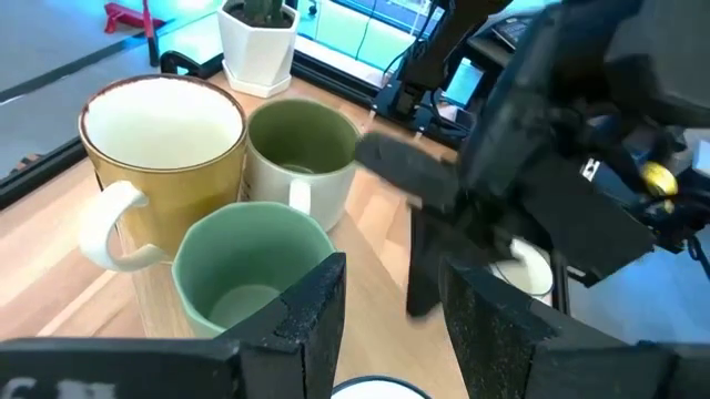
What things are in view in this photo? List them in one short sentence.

There are several mugs or cups, a plant in a white pot, a wooden surface, black gripper fingers and other black robotic equipment.

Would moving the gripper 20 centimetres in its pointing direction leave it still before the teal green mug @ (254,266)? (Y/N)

N.

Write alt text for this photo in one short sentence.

A wrist-camera view of a black gripper over a wooden table holding colorful cups, with robotic equipment to the right.

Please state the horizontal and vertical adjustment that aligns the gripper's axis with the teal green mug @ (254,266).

Left: 8.7 centimetres; down: 7.9 centimetres.

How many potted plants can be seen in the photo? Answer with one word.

One

